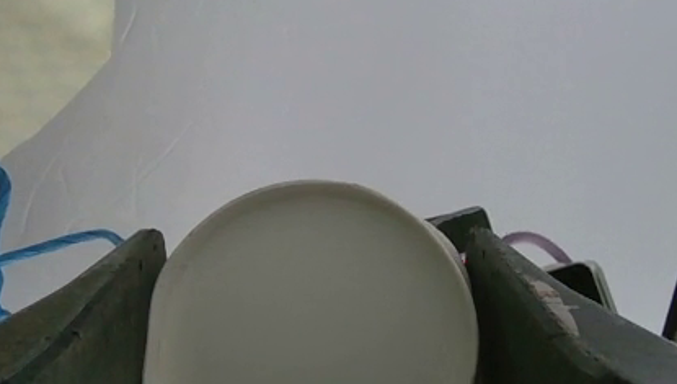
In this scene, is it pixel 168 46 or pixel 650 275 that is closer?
pixel 168 46

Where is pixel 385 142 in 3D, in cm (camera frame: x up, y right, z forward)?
(6.2, 5.8, 88.3)

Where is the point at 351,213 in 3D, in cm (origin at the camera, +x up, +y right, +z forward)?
(-0.4, 0.2, 12.5)

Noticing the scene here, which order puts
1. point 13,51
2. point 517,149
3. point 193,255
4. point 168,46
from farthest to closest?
1. point 517,149
2. point 168,46
3. point 13,51
4. point 193,255

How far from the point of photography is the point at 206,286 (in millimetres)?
122

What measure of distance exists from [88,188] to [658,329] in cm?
74.8

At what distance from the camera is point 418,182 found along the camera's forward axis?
2.921ft

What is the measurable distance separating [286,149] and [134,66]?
0.208 meters

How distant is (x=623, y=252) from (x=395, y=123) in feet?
1.140

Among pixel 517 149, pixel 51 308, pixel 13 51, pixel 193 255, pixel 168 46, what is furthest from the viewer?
pixel 517 149

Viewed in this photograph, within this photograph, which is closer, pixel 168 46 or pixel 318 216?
pixel 318 216

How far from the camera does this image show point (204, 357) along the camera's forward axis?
11.8 centimetres

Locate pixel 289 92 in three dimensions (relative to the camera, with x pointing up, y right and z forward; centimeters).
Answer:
(12.3, -6.1, 86.5)

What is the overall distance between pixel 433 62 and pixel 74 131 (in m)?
0.448

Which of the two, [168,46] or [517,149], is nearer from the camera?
[168,46]

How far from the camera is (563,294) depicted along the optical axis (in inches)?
4.15

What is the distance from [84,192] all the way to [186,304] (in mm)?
760

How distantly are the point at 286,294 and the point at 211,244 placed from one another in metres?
0.016

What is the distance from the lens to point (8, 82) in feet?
0.983

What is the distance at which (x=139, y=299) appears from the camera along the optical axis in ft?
0.403

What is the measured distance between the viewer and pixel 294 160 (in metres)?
0.866

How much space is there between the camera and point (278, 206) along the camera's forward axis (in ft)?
0.416

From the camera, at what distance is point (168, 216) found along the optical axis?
2.770 ft
